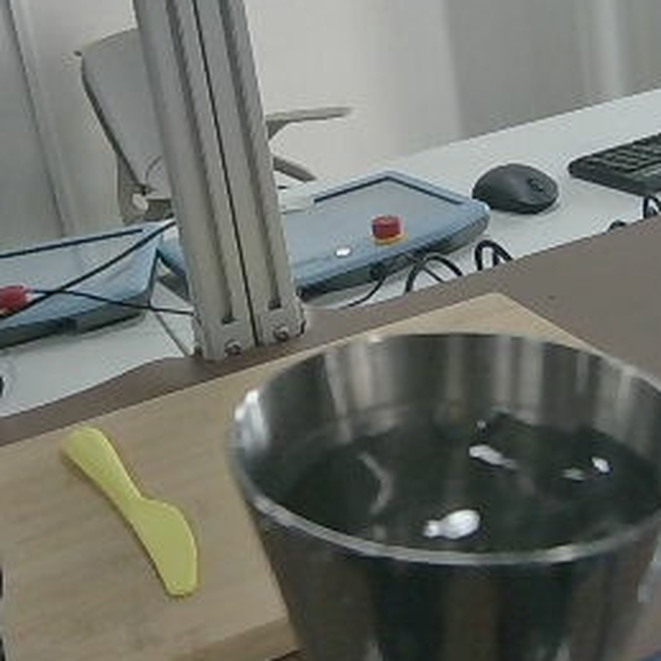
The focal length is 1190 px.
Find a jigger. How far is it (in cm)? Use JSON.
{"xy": [465, 498], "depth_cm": 18.2}
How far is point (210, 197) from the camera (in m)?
0.72
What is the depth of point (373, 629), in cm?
14.6
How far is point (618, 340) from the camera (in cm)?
69.8
